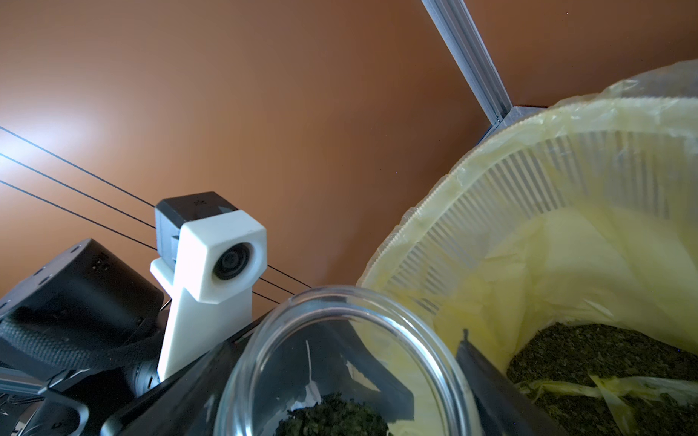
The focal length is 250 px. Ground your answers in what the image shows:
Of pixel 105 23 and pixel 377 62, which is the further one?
pixel 377 62

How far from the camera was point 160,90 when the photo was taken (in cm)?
39.9

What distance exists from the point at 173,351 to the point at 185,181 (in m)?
0.422

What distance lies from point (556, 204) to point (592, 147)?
0.069 m

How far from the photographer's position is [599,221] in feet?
0.694

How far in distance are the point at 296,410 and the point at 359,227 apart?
54.7cm

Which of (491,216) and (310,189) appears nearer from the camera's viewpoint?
(491,216)

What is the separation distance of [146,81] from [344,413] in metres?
0.512

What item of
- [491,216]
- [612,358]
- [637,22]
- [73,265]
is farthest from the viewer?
[637,22]

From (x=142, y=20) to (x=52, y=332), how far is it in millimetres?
431

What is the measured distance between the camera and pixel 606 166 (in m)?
0.174

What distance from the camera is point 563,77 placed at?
477 mm

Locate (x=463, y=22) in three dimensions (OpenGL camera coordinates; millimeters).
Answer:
(233, 374, -514)

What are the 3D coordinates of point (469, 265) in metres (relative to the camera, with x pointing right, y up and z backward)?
(0.122, -0.044, -0.262)

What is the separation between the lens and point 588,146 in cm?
17.3

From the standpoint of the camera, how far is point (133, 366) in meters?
0.145

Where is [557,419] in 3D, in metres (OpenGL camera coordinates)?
(0.238, -0.215, -0.302)

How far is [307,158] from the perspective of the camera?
1.725 feet

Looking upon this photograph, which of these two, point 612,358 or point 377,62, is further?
point 377,62

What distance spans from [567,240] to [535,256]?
3.2 centimetres

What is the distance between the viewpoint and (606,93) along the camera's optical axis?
15.5 cm

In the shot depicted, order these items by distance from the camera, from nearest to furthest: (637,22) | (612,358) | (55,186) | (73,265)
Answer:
(73,265)
(612,358)
(637,22)
(55,186)

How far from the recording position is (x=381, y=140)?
1.874ft
